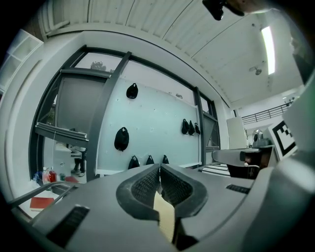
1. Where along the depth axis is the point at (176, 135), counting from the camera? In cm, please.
112.3 centimeters
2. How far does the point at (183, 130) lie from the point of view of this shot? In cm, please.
117.4 centimeters
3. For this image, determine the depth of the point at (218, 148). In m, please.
1.637 meters
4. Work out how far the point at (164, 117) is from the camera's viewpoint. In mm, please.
1076 millimeters
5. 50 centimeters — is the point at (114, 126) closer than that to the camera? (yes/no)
no
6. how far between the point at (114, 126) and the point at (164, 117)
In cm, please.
66.4 centimeters
